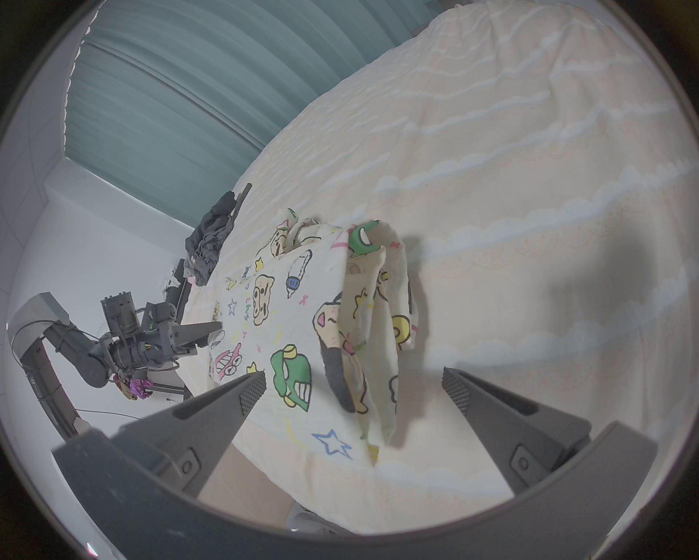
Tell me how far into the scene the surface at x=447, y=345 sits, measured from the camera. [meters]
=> 0.103
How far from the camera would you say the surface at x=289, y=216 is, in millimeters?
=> 213
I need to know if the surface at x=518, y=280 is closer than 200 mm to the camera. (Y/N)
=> Y
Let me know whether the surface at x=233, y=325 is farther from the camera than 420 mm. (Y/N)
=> N
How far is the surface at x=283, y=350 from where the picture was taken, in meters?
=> 0.122
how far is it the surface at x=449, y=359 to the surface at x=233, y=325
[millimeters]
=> 233
